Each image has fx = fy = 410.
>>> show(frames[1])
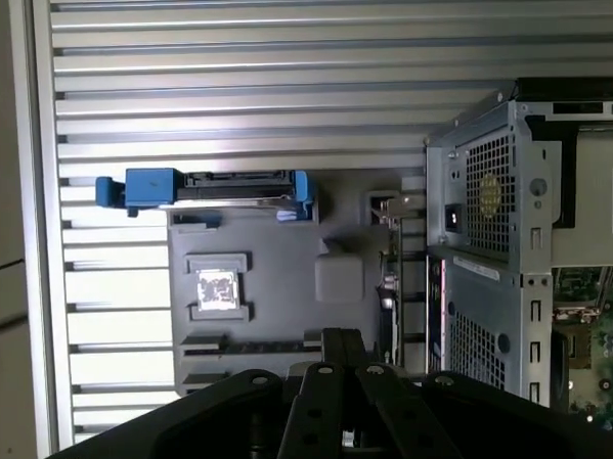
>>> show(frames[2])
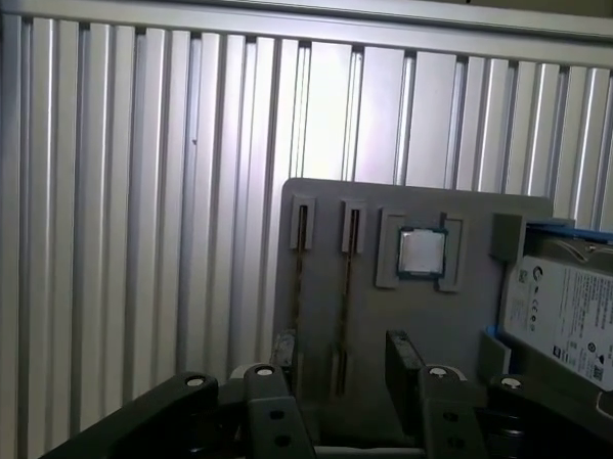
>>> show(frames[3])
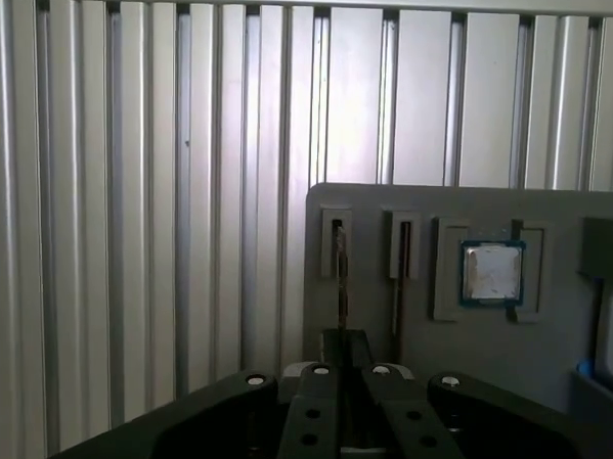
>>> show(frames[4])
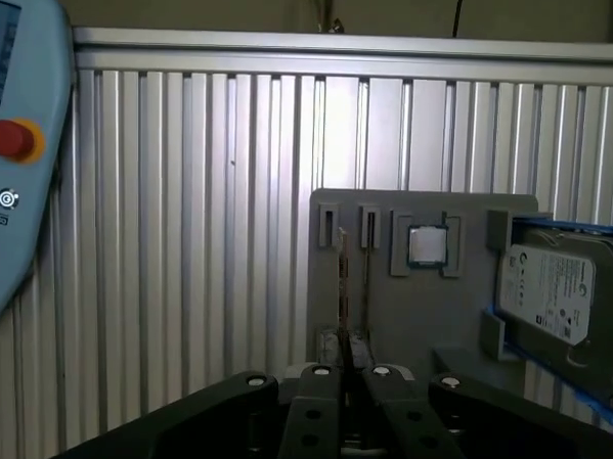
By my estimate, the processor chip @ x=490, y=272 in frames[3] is 0.22m from the camera.
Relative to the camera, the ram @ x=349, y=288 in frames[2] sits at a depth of 0.30m.
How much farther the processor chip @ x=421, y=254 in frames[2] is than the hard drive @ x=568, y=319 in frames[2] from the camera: 0.06m.
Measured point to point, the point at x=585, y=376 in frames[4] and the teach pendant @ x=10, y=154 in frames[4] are 0.44m apart.
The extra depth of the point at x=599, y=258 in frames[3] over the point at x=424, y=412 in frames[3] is 0.12m.
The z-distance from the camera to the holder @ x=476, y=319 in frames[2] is 0.31m.
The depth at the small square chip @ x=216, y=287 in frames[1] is 0.36m.
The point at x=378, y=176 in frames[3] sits 0.23m from the camera.
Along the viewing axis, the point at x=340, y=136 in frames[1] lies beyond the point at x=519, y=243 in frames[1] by 0.17m.
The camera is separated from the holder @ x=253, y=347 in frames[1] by 0.37m.
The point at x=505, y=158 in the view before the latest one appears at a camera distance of 0.23m.
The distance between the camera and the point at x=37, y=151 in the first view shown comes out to 0.38m.
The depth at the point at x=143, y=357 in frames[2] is 0.31m.
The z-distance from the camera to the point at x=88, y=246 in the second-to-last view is 0.24m.
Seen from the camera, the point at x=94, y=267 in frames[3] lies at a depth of 0.24m.
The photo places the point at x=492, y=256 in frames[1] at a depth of 0.27m.
